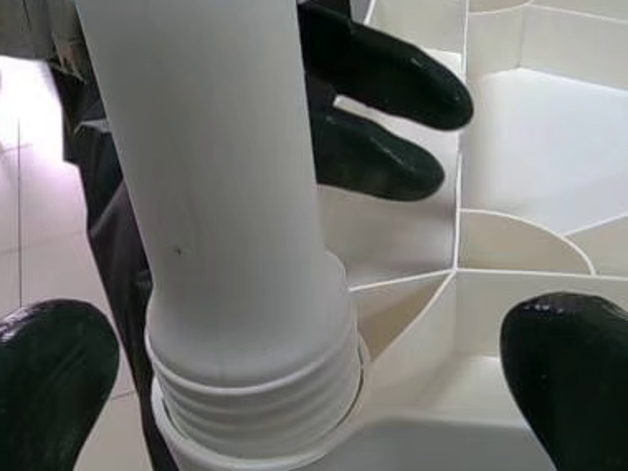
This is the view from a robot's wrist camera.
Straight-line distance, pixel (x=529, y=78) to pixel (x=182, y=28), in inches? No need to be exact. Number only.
13
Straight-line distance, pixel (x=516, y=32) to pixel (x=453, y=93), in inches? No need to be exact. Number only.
6
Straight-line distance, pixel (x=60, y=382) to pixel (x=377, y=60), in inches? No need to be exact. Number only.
8
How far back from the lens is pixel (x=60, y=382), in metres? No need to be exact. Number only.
0.08
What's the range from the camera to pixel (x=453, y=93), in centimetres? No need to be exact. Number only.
26
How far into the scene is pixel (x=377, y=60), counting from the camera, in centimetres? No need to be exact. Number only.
26
